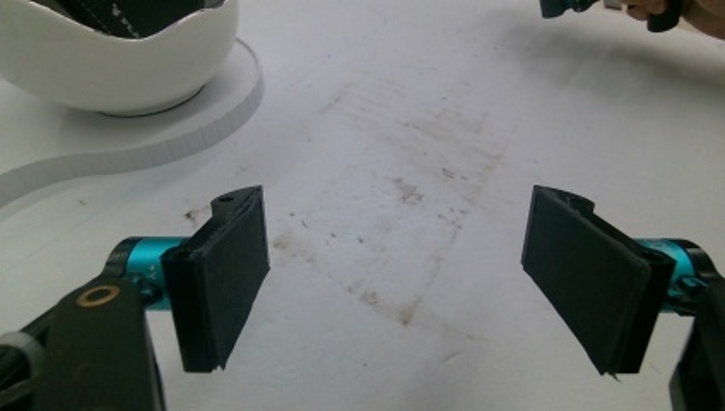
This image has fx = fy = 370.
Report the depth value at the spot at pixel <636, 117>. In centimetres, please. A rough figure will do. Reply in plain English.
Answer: In camera coordinates, the spot at pixel <636, 117> has a depth of 28 centimetres.
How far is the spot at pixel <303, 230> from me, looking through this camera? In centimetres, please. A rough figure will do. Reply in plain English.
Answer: In camera coordinates, the spot at pixel <303, 230> has a depth of 19 centimetres.
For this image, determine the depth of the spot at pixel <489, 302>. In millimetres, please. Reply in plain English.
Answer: Relative to the camera, the spot at pixel <489, 302> sits at a depth of 168 millimetres.
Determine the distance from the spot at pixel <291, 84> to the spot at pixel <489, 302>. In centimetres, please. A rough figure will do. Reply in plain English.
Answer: The vector from the spot at pixel <291, 84> to the spot at pixel <489, 302> has a length of 21 centimetres.
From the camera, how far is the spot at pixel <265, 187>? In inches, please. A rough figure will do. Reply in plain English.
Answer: From the viewpoint of this photo, the spot at pixel <265, 187> is 8 inches away.
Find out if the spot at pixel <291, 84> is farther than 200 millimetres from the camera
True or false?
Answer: true
